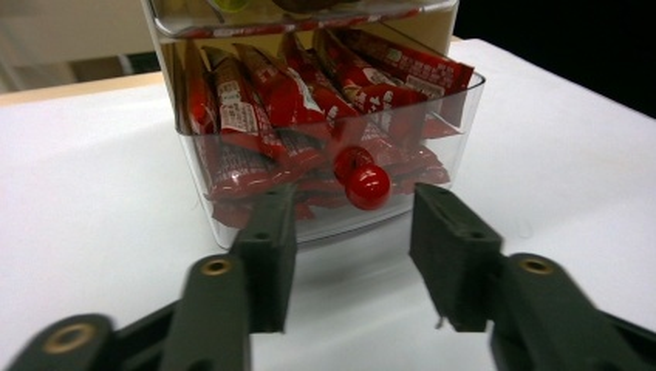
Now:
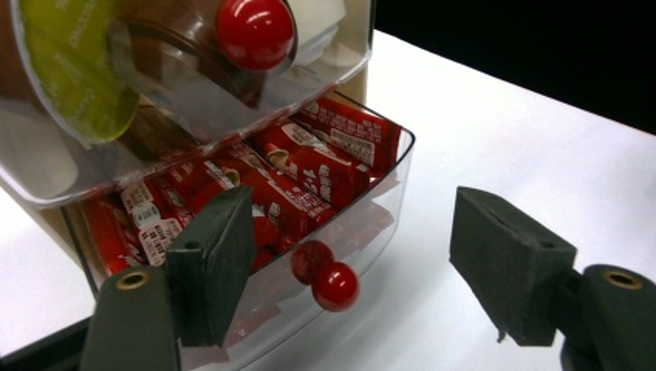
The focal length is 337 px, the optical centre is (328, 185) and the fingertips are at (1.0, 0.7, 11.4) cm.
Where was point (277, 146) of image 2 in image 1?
[354, 82]
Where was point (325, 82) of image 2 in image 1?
[409, 7]
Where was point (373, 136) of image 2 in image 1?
[445, 81]
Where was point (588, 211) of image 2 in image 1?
out of view
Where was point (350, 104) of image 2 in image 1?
[431, 53]
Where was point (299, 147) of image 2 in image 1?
[373, 85]
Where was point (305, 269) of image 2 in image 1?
[344, 171]
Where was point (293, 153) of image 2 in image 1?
[365, 87]
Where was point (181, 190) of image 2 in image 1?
[263, 91]
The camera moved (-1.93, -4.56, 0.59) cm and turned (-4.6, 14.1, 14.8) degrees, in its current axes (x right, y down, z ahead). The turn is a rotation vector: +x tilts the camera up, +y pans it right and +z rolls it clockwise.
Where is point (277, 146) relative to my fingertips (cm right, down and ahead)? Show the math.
In image 1: (354, 82)
Lens distortion: small
Without the rotation = (354, 82) rotated by (4.6, -14.1, -14.8) degrees = (238, 57)
Shift in y = 57 − 146 = -89 px
Pixels from centre = 57 − 185 = -128 px
Depth = (focal length × move down − pixels from centre × move ahead) / shift = (337 × (-4.56) − (-128) × 0.59) / (-89) = (-1536.72 − (-75.52)) / (-89) = -1461.2 / (-89) = 16.4 cm
Right of the camera = (x − centre x) × depth / focal length = (277 − 328) × 16.4 / 337 = -2.5 cm
Down from the camera = (y − centre y) × depth / focal length = (146 − 185) × 16.4 / 337 = -1.9 cm
From the fingertips = (right, down, depth) − fingertips = (-2.5, -1.9, 16.4) − (1.0, 0.7, 11.4) = (-3.5, -2.6, 5.0) cm
Between the fingers? no
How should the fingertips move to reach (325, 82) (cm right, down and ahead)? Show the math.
In image 1: (409, 7)
Lens distortion: small
Without the rotation = (409, 7) rotated by (4.6, -14.1, -14.8) degrees = (274, -31)
Shift in y = -31 − 82 = -113 px
Pixels from centre = -31 − 185 = -216 px
Depth = (focal length × move down − pixels from centre × move ahead) / shift = (337 × (-4.56) − (-216) × 0.59) / (-113) = (-1536.72 − (-127.44)) / (-113) = -1409.28 / (-113) = 12.5 cm
Right of the camera = (x − centre x) × depth / focal length = (325 − 328) × 12.5 / 337 = -0.1 cm
Down from the camera = (y − centre y) × depth / focal length = (82 − 185) × 12.5 / 337 = -3.8 cm
From the fingertips = (right, down, depth) − fingertips = (-0.1, -3.8, 12.5) − (1.0, 0.7, 11.4) = (-1.1, -4.5, 1.1) cm
Between the fingers? no
